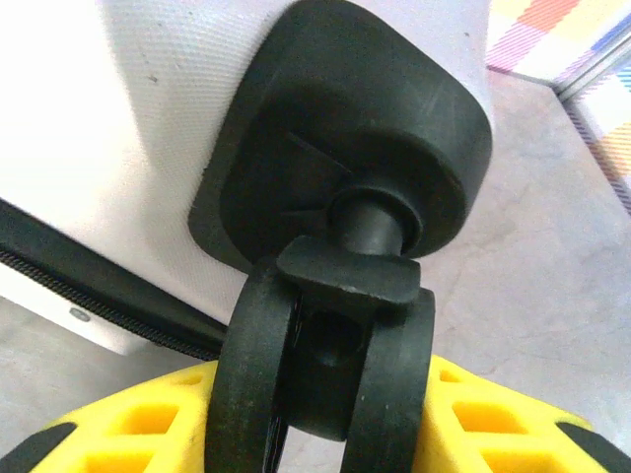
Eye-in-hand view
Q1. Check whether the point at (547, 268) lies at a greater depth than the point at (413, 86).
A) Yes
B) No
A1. A

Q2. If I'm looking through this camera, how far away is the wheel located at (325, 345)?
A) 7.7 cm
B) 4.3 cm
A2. A

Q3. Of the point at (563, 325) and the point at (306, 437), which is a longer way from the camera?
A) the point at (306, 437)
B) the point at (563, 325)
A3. B

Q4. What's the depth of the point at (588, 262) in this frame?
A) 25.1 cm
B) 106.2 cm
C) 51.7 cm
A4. C

